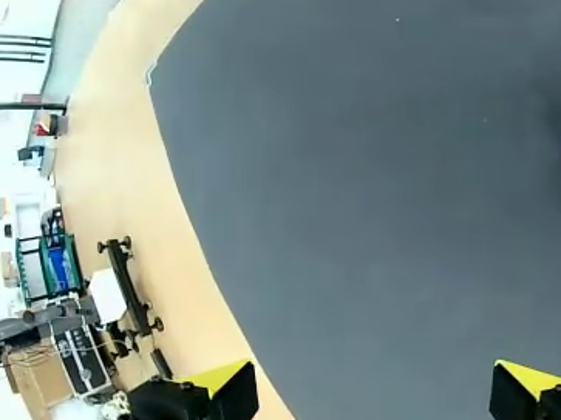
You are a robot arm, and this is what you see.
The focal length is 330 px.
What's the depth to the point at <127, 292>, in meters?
Estimated at 1.931 meters.
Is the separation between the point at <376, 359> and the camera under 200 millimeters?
No
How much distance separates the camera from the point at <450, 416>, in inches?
About 8.8 inches from the camera.
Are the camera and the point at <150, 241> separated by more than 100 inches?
No
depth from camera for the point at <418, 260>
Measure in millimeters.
About 242 millimeters.
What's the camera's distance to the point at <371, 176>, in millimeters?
Approximately 265 millimeters.
